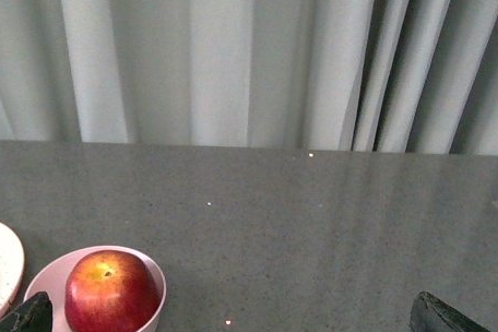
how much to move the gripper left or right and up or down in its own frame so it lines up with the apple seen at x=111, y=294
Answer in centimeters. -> 7.4 cm to the left / 16.0 cm down
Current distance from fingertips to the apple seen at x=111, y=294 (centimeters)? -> 25.6 cm
